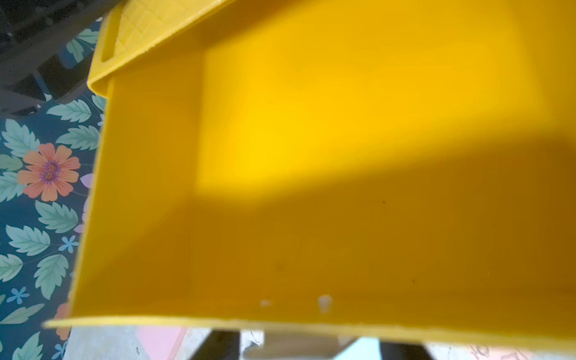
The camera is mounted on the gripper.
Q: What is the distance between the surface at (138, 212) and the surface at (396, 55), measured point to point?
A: 15.3 cm.
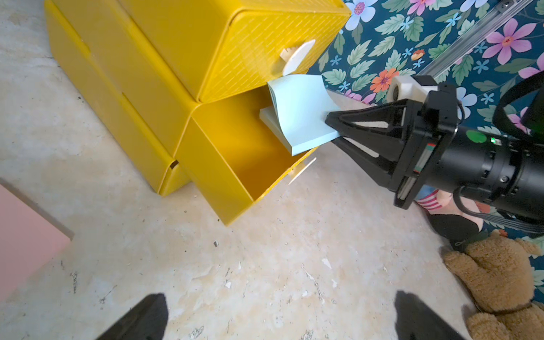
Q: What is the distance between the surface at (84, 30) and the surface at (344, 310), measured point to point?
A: 43.3 cm.
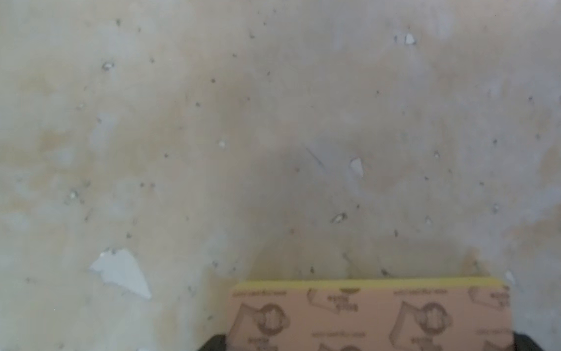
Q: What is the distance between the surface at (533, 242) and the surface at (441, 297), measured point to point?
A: 3.7 cm.
